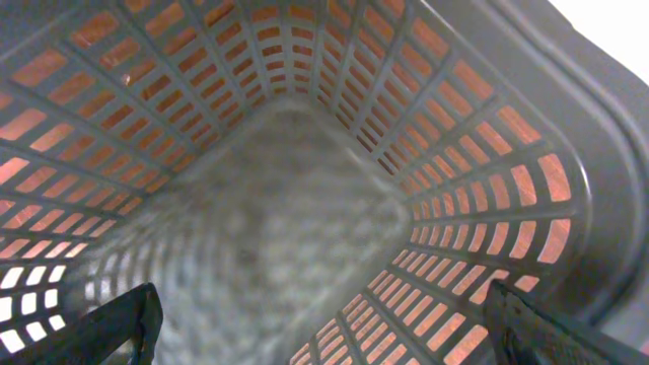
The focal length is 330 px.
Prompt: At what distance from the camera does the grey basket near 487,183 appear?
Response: About 233mm.

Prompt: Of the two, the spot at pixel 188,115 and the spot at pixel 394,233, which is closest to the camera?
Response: The spot at pixel 188,115.

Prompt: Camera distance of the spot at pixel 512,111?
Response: About 174mm.

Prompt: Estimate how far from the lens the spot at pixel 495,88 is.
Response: About 174mm.

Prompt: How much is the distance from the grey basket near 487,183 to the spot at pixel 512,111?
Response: About 72mm.

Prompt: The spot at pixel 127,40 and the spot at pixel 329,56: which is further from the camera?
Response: The spot at pixel 329,56.

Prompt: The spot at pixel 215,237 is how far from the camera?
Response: About 374mm.

